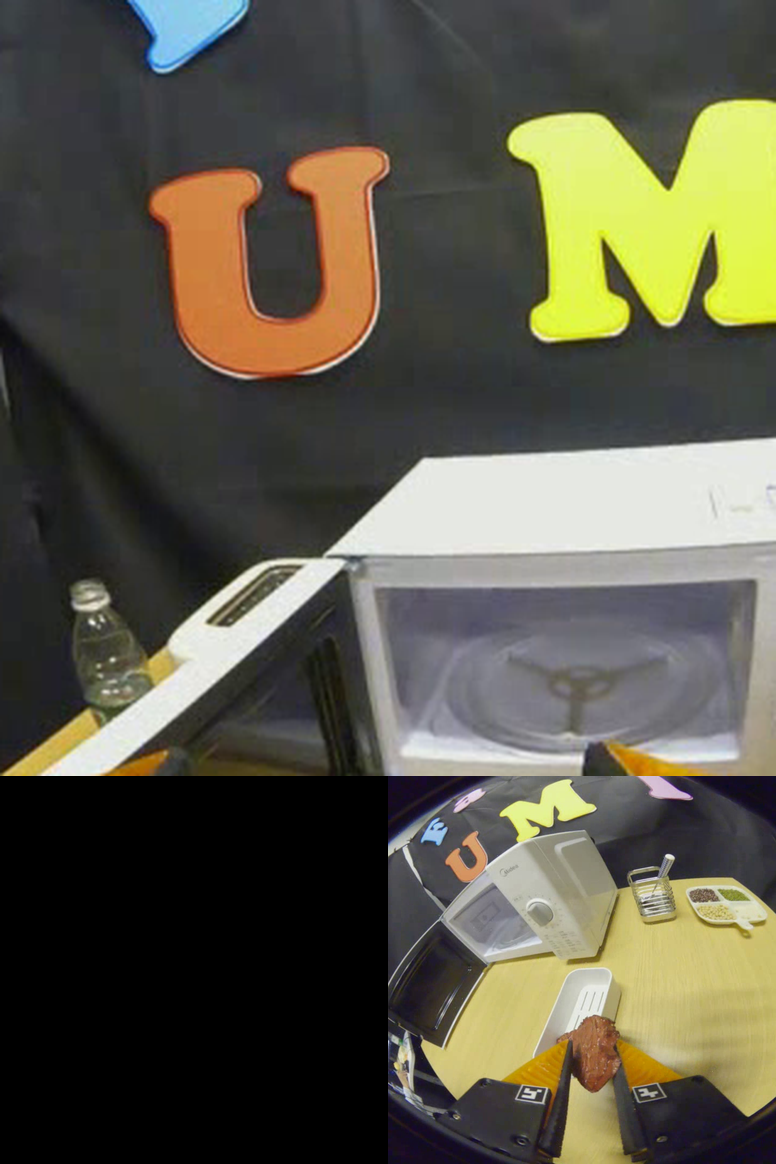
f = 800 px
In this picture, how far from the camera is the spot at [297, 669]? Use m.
about 0.432 m

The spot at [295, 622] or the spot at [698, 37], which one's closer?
the spot at [295, 622]

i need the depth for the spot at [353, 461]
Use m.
about 0.909 m

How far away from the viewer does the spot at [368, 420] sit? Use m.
about 0.903 m

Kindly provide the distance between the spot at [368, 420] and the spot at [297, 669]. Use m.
about 0.494 m

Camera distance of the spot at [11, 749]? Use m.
about 0.883 m

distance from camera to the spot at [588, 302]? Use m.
about 0.846 m

